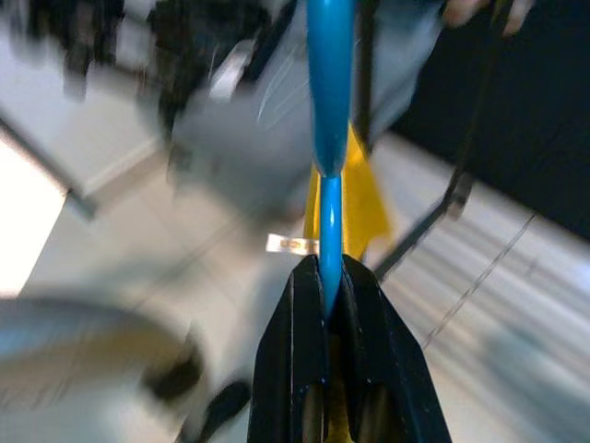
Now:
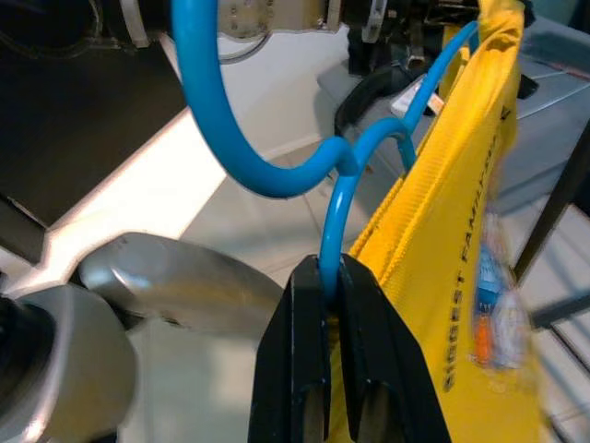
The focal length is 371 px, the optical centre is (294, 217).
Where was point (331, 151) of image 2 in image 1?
moved
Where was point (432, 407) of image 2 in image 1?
on the gripper
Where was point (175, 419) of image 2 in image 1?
out of view
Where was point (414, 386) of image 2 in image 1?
on the gripper
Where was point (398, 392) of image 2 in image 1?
on the gripper
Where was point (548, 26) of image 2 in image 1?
out of view
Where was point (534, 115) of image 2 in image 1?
hidden
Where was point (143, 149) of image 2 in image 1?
out of view
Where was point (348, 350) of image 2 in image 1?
on the gripper
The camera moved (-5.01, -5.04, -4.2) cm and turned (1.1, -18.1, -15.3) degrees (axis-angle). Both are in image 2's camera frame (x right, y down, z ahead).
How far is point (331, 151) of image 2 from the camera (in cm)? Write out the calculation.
In image 1: it moved, so can't triangulate
Estimated depth: about 8.6 cm
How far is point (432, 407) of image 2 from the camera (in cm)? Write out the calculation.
In image 1: it moves with the camera, so can't triangulate
Estimated depth: about 6.5 cm
